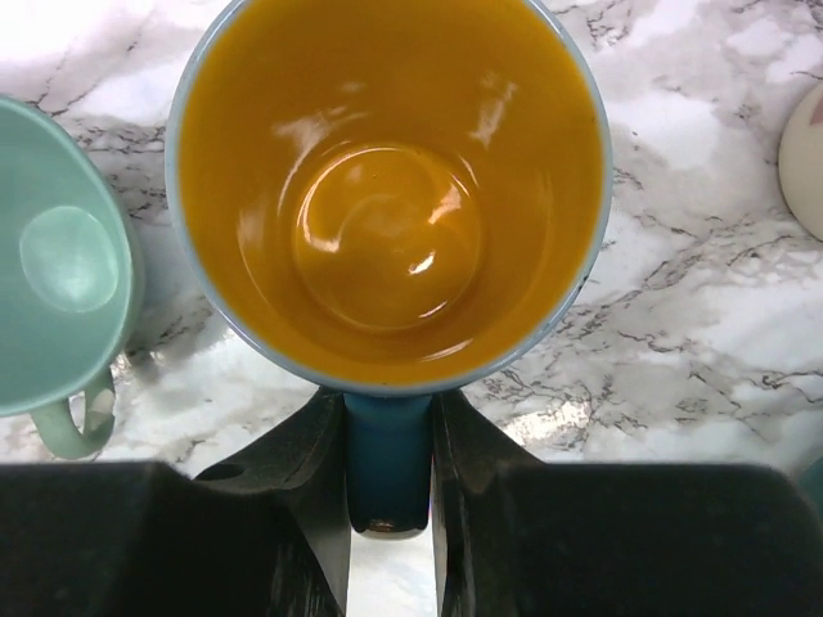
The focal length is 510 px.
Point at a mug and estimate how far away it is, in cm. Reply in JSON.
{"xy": [390, 167], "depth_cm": 15.0}
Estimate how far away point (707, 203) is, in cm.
21.4
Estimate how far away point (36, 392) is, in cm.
15.2
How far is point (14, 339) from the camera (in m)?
0.178
